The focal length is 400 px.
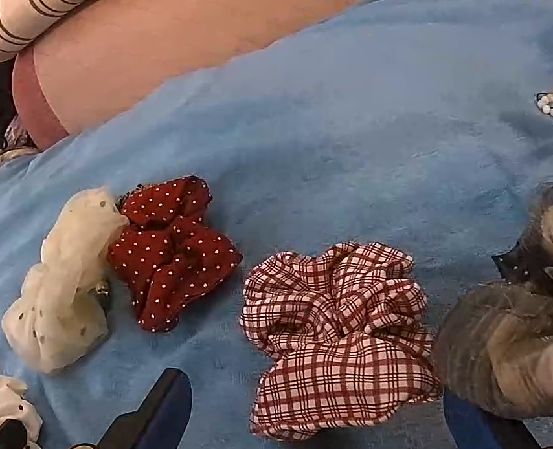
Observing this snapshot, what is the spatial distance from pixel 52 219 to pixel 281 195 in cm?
24.9

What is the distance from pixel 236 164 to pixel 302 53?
0.600 feet

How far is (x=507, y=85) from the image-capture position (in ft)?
0.769

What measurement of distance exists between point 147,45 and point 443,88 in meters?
0.420

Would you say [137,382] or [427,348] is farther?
[137,382]

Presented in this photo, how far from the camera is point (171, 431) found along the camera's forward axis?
0.095 meters

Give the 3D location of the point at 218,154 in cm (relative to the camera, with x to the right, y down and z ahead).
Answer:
(-4.4, -5.3, 29.8)

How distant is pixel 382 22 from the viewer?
1.238ft

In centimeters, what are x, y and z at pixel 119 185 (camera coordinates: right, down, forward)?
(-13.7, -3.6, 33.0)

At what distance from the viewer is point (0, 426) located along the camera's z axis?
0.541 ft

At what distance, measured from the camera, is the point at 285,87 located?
342 millimetres

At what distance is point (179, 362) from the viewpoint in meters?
0.187

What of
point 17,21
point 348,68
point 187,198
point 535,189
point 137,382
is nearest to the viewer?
point 535,189

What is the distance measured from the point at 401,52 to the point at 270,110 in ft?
0.409

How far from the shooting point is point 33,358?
208 millimetres

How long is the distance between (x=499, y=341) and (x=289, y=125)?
235mm

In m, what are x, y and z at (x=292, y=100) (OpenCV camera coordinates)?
(0.011, -0.102, 0.317)

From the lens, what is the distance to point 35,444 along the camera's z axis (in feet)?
0.577

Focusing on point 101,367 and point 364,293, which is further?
point 101,367

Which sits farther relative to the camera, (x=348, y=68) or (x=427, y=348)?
(x=348, y=68)

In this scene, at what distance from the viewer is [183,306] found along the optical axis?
195 mm

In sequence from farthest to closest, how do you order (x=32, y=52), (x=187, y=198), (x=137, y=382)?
(x=32, y=52) → (x=187, y=198) → (x=137, y=382)

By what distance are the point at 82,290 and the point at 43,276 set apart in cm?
6.5
